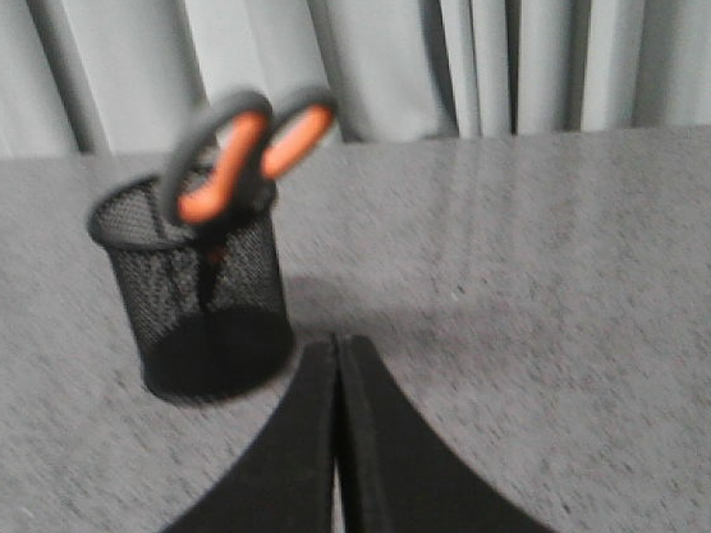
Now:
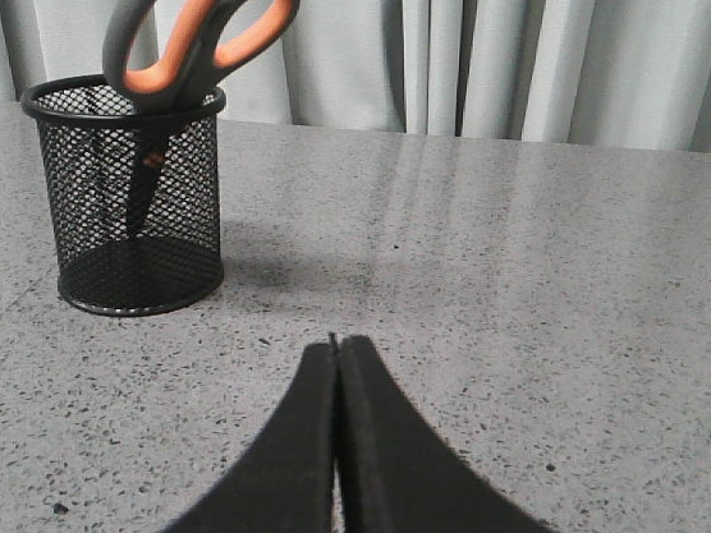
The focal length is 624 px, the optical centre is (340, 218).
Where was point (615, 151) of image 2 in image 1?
[686, 132]
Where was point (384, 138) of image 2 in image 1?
[437, 149]
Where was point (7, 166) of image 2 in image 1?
[81, 236]
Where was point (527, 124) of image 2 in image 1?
[586, 109]
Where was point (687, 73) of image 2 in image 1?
out of view
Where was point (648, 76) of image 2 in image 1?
out of view
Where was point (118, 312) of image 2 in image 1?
[199, 400]
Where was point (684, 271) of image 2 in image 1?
out of view
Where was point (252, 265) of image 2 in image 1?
[320, 328]
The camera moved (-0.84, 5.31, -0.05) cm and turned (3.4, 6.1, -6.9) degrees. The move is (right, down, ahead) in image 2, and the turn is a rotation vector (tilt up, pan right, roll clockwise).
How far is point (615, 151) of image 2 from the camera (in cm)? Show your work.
In image 1: (686, 132)
Lens distortion: small
With the camera's turn undone = (686, 132) rotated by (-3.4, -6.1, 6.9) degrees = (608, 209)
Shift in y = 209 - 151 = 58 px
Pixels from centre = 209 - 218 = -9 px
Depth = (focal length × move down - pixels from centre × move ahead) / shift = (624 × 5.31 - (-9) × (-0.05)) / 58 = (3313.44 - 0.45) / 58 = 3312.99 / 58 = 57.1 cm
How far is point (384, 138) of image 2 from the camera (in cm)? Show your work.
In image 1: (437, 149)
Lens distortion: small
With the camera's turn undone = (437, 149) rotated by (-3.4, -6.1, 6.9) degrees = (375, 195)
Shift in y = 195 - 138 = 57 px
Pixels from centre = 195 - 218 = -23 px
Depth = (focal length × move down - pixels from centre × move ahead) / shift = (624 × 5.31 - (-23) × (-0.05)) / 57 = (3313.44 - 1.15) / 57 = 3312.29 / 57 = 58.1 cm
